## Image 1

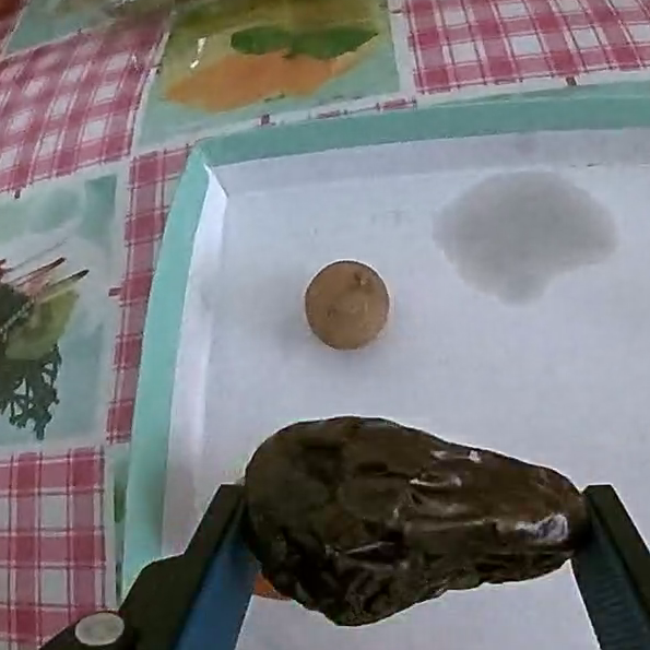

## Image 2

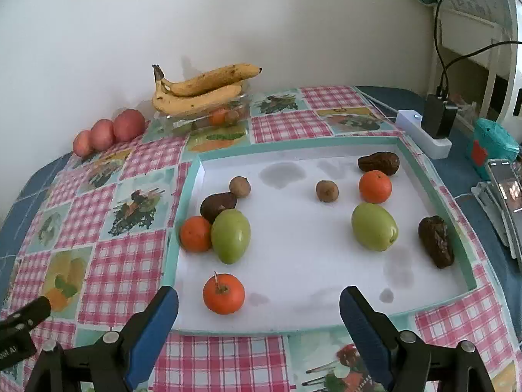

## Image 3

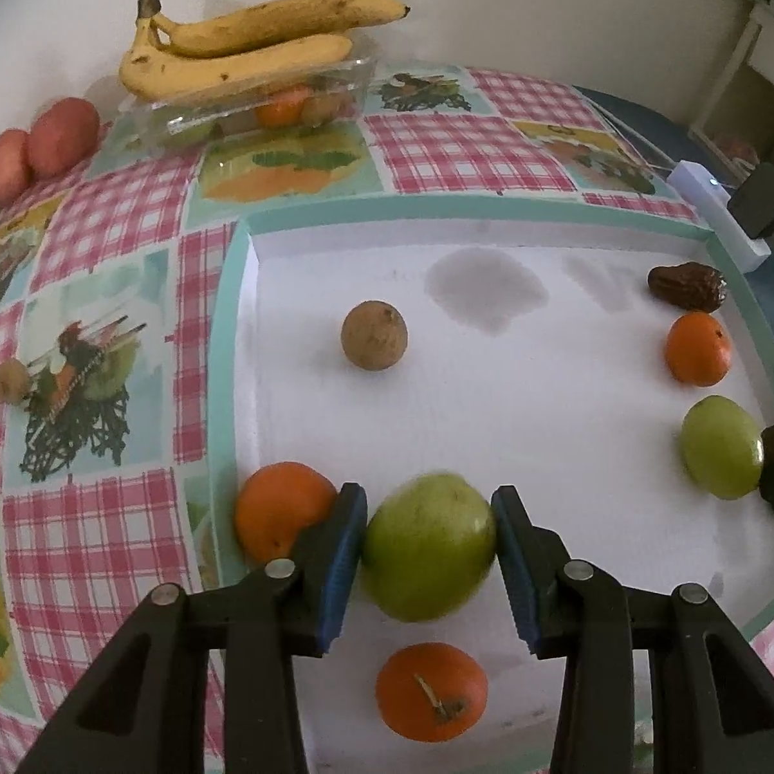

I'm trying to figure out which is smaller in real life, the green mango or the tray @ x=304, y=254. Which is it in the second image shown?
green mango

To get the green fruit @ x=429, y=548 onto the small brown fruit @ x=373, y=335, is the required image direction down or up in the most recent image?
up

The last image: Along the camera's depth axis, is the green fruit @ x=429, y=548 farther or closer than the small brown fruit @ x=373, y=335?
closer

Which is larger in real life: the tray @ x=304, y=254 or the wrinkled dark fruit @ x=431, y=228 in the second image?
tray

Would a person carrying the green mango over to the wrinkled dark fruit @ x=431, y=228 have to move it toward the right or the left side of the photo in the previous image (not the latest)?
right

